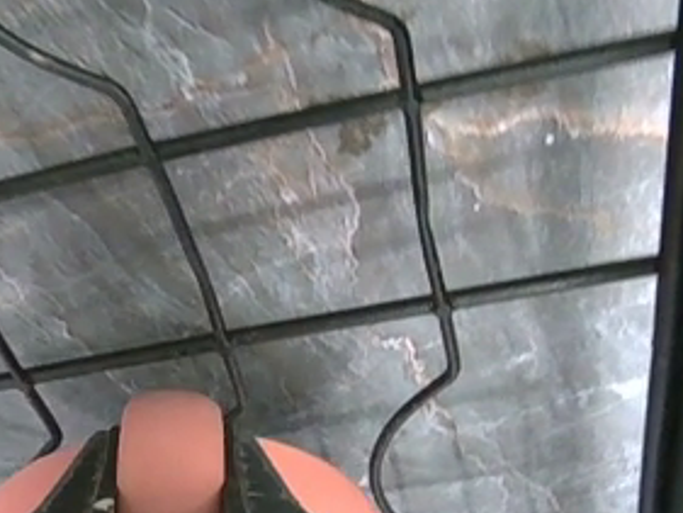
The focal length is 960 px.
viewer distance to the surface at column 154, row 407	13 centimeters
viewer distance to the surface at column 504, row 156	16 centimeters
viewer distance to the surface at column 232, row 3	14 centimeters
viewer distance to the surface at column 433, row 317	19 centimeters
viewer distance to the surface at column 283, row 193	16 centimeters
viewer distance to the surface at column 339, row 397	20 centimeters
